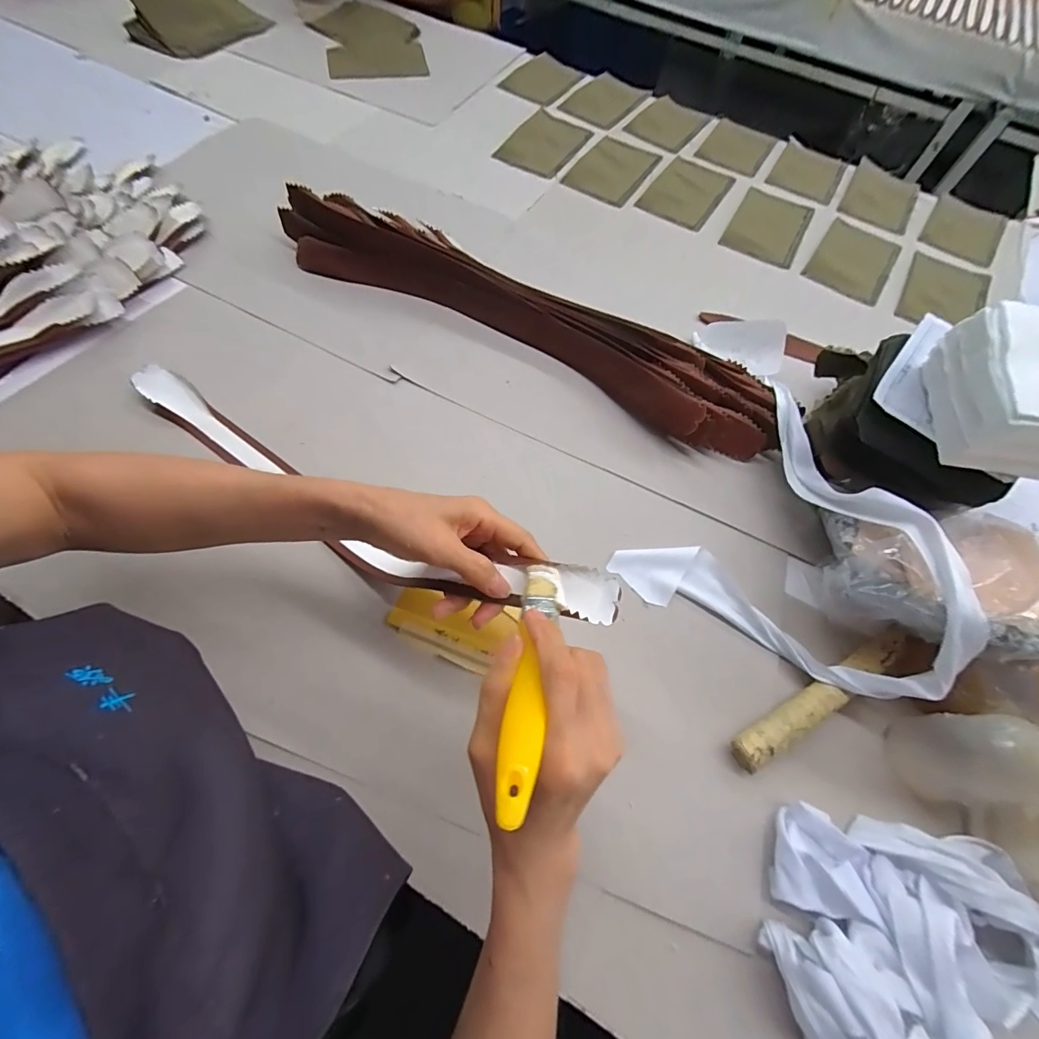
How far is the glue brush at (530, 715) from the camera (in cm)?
24.2
